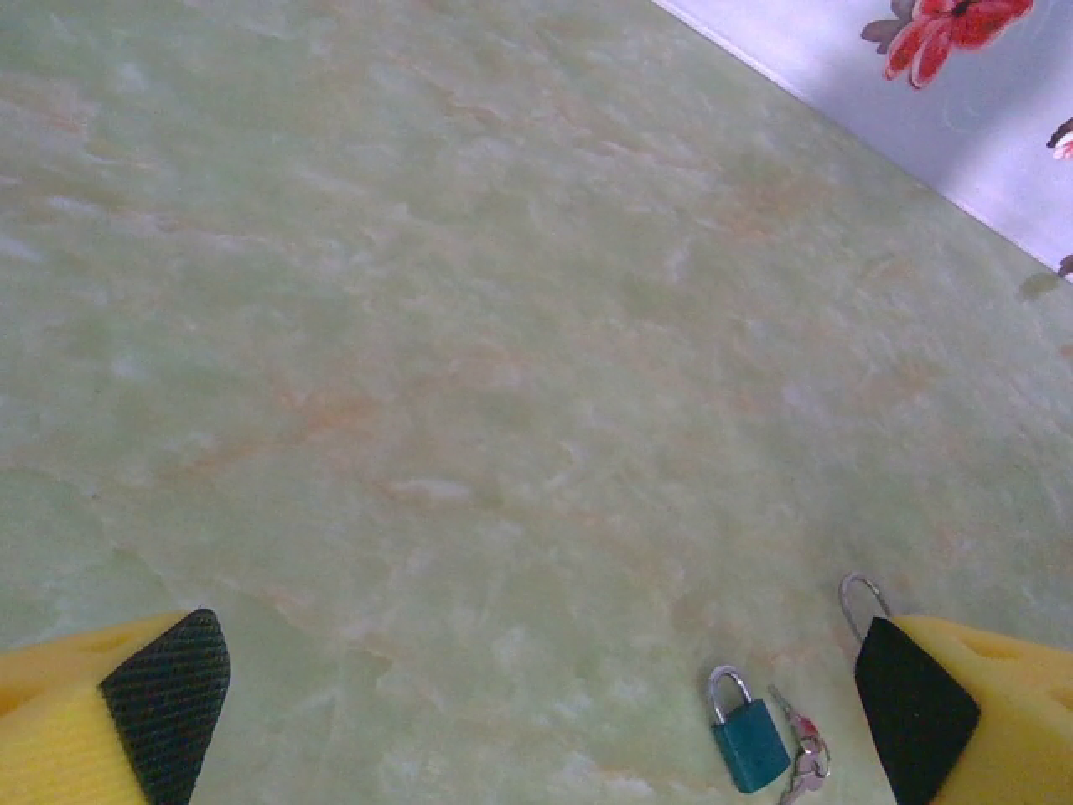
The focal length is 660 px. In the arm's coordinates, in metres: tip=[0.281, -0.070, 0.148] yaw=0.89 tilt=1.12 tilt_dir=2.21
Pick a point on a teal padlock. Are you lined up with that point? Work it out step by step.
Teal padlock: at (748, 735)
Where the gripper would land if lowered straight down: (341, 705)
Gap right in the image ≈ 0.149 m
Gap up in the image ≈ -0.001 m
Image right, in the arm's axes = (cos(yaw), sin(yaw)) = (cos(0.89), sin(0.89)) = (0.629, 0.777)
Image up, in the arm's axes = (-sin(yaw), cos(yaw)) = (-0.777, 0.629)
Move = gap right * image right + gap up * image up = 0.149 * (0.629, 0.777) + (-0.001) * (-0.777, 0.629) = (0.094, 0.115) m
Target = tip + move = (0.281, -0.070) + (0.094, 0.115) = (0.375, 0.045) m
Distance to move = sqrt(0.094^2 + 0.115^2) = 0.149 m
Lined up (within 0.02 m)? 0.149 >= 0.02, so no
